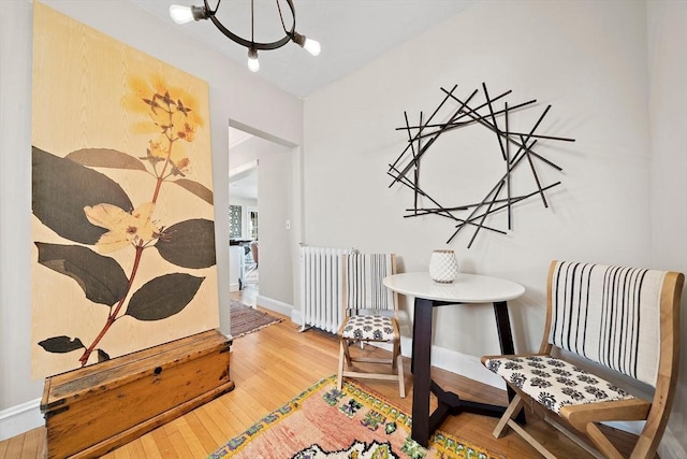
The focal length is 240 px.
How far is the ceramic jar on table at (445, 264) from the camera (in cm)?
148.1
